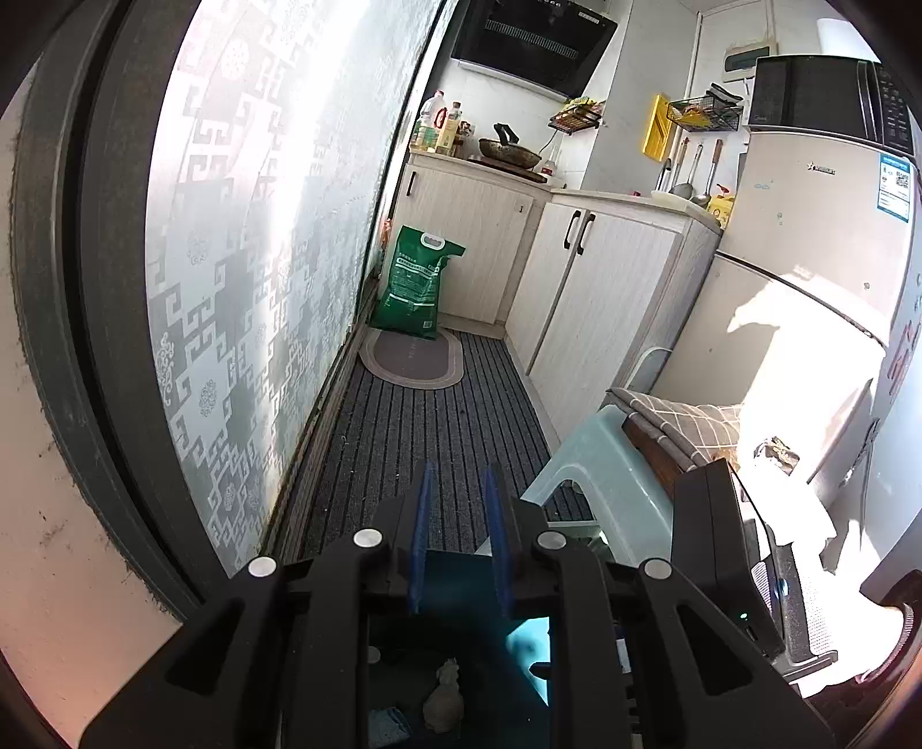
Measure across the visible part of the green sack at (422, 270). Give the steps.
True size ≈ 41.4 cm
Endpoints: (402, 332), (434, 235)
Apparent size = sqrt((434 - 402)^2 + (332 - 235)^2) = 102 px
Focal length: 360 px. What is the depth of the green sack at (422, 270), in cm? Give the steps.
Depth = focal length * true size / apparent size = 360 * 41.4 / 102 = 146.1 cm
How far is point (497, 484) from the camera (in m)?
0.108
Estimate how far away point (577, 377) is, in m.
0.890
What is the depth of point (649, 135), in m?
1.115
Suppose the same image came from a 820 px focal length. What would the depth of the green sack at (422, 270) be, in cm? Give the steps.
Depth = focal length * true size / apparent size = 820 * 41.4 / 102 = 332.8 cm
